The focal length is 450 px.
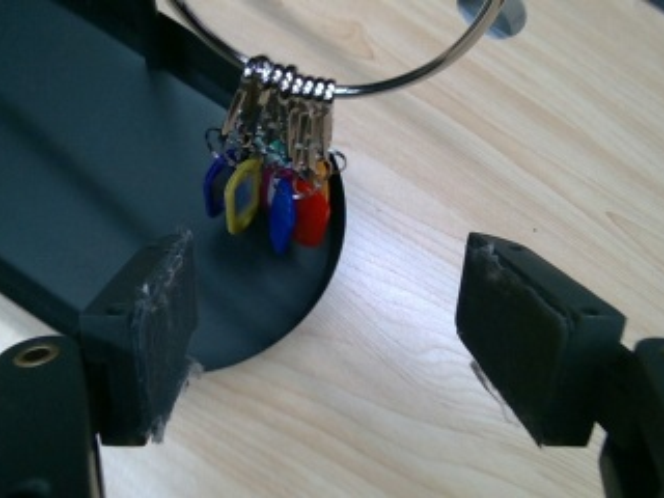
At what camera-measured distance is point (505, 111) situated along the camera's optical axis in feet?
0.971

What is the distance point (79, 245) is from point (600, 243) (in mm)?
294

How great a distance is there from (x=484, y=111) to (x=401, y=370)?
17.1cm

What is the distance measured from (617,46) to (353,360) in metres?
0.289

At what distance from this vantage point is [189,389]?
211 mm

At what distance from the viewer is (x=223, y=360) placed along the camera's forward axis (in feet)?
0.708

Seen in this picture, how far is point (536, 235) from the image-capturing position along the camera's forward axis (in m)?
0.276

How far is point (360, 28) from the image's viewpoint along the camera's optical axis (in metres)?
0.290

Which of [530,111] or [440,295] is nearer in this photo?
[440,295]

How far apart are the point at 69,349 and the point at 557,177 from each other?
0.964 feet

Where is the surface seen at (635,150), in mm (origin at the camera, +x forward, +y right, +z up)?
(309, 196, 64)

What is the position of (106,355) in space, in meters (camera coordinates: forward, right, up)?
(0.066, -0.034, -0.016)

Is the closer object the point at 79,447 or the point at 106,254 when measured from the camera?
the point at 79,447

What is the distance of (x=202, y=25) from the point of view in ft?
0.846

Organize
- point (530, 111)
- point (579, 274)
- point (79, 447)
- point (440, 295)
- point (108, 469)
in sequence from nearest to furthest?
point (79, 447) → point (108, 469) → point (440, 295) → point (579, 274) → point (530, 111)

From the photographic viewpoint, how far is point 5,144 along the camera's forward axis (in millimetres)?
220

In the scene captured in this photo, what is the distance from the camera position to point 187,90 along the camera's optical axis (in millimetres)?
250

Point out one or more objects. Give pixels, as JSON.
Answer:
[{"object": "key ring", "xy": [341, 57]}]
